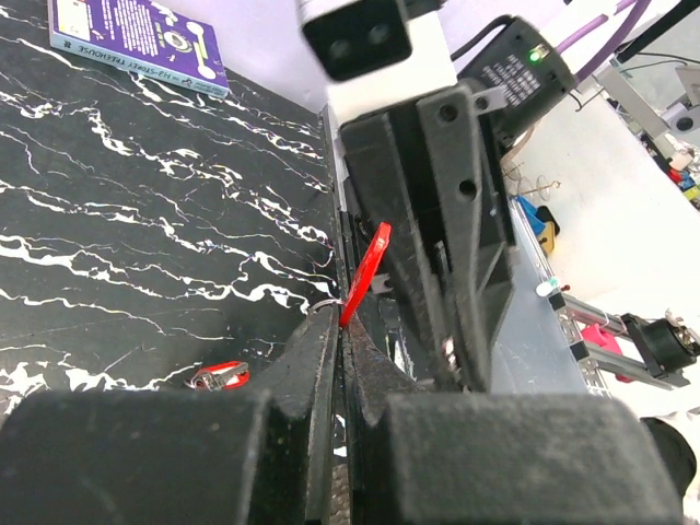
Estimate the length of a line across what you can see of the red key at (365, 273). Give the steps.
Real span ≈ 3.4 cm
Edge pixels: (342, 328), (387, 223)
Span in the image = sqrt((387 - 342)^2 + (328 - 223)^2) = 114 px
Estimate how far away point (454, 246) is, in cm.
17.1
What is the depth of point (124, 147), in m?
0.432
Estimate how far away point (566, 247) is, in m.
2.428
